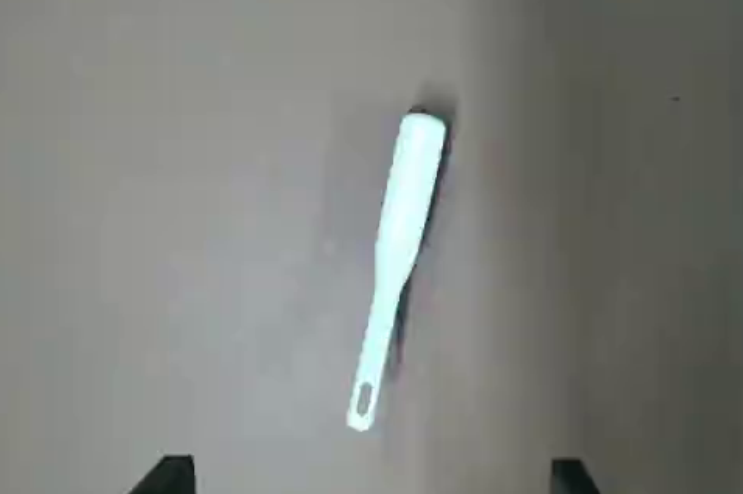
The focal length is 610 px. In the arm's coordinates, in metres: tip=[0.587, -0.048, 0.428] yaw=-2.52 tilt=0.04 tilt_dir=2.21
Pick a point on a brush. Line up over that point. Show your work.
Brush: at (395, 255)
Spot straight below the gripper: (405, 256)
Offset right in the picture ~ -0.009 m
Offset up in the picture ~ 0.000 m
Picture right, in the arm's axes = (cos(yaw), sin(yaw)) = (cos(-2.52), sin(-2.52)) = (-0.813, -0.582)
Picture up, in the arm's axes = (-sin(yaw), cos(yaw)) = (0.582, -0.813)
Move = offset right * picture right + offset up * picture up = -0.009 * (-0.813, -0.582) + 0.000 * (0.582, -0.813) = (0.007, 0.005) m
Target = tip + move = (0.587, -0.048) + (0.007, 0.005) = (0.594, -0.043) m
Distance to move = sqrt(0.007**2 + 0.005**2) = 0.009 m
Lined up before moving (within 0.02 m)? 0.009 < 0.02, so yes
